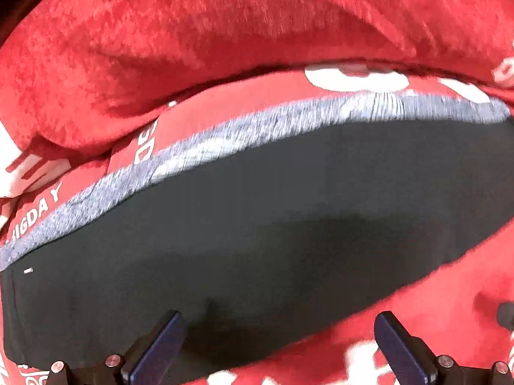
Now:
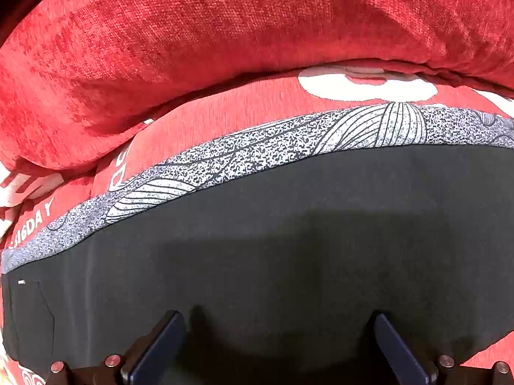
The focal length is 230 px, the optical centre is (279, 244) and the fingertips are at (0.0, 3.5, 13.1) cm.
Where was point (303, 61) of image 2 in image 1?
[309, 59]
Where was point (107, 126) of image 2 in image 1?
[132, 107]
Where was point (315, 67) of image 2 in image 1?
[317, 64]
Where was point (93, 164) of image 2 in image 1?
[109, 146]
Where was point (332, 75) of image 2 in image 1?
[330, 69]
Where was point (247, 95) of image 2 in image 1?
[265, 84]
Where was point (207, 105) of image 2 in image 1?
[231, 90]
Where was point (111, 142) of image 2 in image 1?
[135, 122]
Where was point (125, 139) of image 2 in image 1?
[148, 119]
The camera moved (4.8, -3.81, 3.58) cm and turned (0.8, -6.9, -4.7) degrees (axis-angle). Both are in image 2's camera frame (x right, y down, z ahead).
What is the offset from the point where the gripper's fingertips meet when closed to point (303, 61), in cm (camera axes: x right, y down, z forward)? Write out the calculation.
In image 1: (309, 59)
Lens distortion: too large to triangulate
Depth by eye ≈ 13.7 cm
Right of the camera ≈ 1.8 cm
Down from the camera ≈ -14.4 cm
From the fingertips = (right, down, depth) − fingertips = (1.8, -14.4, 13.7) − (0.0, 3.5, 13.1) = (1.8, -17.9, 0.6) cm
Between the fingers? no
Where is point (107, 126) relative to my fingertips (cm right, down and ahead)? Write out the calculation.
In image 1: (132, 107)
Lens distortion: too large to triangulate
Depth by eye ≈ 15.9 cm
Right of the camera ≈ -17.4 cm
Down from the camera ≈ -12.0 cm
From the fingertips = (right, down, depth) − fingertips = (-17.4, -12.0, 15.9) − (0.0, 3.5, 13.1) = (-17.4, -15.5, 2.8) cm
Between the fingers? no
